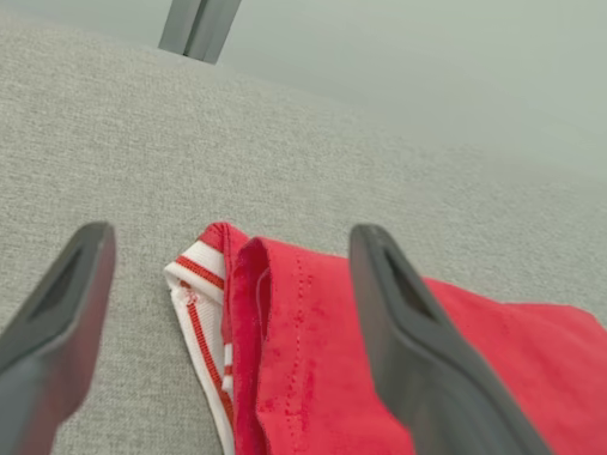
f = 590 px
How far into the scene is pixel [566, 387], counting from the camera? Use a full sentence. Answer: In this image, the depth of pixel [566, 387] is roughly 23.2 centimeters.
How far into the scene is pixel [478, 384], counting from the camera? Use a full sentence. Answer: In this image, the depth of pixel [478, 384] is roughly 7.5 centimeters.
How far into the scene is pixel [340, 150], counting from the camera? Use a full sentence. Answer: In this image, the depth of pixel [340, 150] is roughly 37.6 centimeters.
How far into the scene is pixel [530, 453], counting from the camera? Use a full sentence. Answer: In this image, the depth of pixel [530, 453] is roughly 6.8 centimeters.
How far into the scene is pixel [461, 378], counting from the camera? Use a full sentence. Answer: In this image, the depth of pixel [461, 378] is roughly 7.6 centimeters.
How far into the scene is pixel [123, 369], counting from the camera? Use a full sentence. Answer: In this image, the depth of pixel [123, 369] is roughly 19.2 centimeters.
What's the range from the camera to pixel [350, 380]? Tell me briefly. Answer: The picture puts pixel [350, 380] at a depth of 19.4 centimeters.
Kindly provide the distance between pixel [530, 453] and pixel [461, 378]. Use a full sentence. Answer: The segment joining pixel [530, 453] and pixel [461, 378] has a length of 1.1 centimeters.
